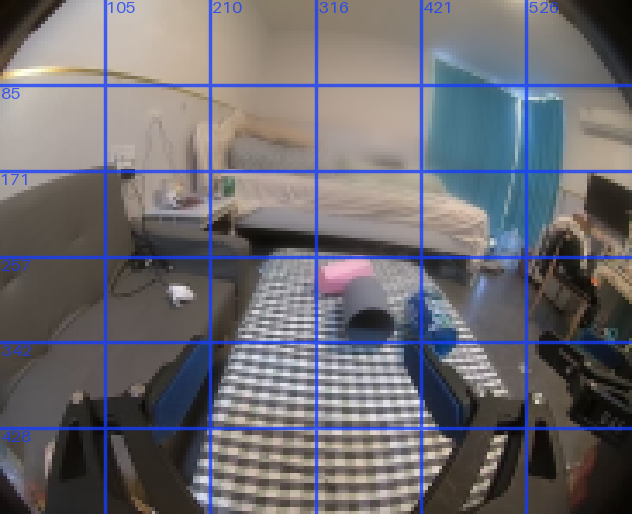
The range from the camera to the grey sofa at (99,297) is 0.63 meters.
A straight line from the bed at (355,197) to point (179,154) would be 1.15 meters long.
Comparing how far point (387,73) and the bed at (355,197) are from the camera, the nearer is the bed at (355,197).
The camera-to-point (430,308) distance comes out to 0.32 meters.
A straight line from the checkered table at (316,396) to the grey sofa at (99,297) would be 0.84 meters long.
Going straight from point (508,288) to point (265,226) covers 2.19 meters.
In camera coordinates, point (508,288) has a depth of 1.67 meters.
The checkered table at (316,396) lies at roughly 0.25 meters from the camera.
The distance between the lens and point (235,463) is 0.17 meters.
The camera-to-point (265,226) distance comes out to 1.56 meters.
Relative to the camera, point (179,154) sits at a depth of 1.24 meters.
